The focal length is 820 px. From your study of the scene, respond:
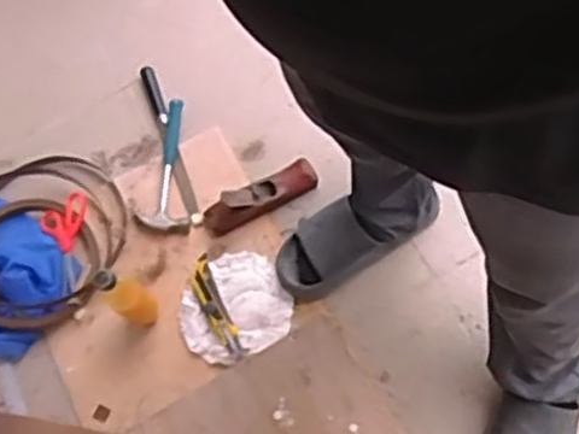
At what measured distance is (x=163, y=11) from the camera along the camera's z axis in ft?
4.88

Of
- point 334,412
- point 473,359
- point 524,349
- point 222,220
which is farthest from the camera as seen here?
point 222,220

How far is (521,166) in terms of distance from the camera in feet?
1.81

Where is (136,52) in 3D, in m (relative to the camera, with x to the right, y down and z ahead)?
(-0.271, -0.293, 1.476)

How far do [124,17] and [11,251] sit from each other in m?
0.47

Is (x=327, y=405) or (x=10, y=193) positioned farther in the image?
(x=10, y=193)

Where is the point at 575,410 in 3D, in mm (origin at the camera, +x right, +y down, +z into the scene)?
(392, 265, 1113)

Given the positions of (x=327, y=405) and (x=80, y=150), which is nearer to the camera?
(x=327, y=405)

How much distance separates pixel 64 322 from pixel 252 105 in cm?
46.9

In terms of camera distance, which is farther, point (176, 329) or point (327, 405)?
point (176, 329)

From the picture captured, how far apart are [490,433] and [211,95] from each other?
28.01 inches

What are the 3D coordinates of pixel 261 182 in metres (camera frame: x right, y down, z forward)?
(-0.045, -0.055, 1.329)

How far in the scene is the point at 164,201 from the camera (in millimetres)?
1357

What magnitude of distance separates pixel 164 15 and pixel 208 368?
638 mm

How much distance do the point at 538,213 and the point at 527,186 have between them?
6.7 centimetres

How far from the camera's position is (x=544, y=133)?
52.7 centimetres

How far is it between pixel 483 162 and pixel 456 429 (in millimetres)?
699

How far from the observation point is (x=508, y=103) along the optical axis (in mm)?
375

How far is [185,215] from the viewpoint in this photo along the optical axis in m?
1.34

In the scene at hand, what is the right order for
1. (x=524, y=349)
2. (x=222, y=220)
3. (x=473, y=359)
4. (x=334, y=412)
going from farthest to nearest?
(x=222, y=220) > (x=473, y=359) > (x=524, y=349) > (x=334, y=412)

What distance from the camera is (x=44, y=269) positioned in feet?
4.25

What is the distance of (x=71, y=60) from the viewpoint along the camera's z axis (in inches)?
58.40

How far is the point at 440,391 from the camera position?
46.87 inches
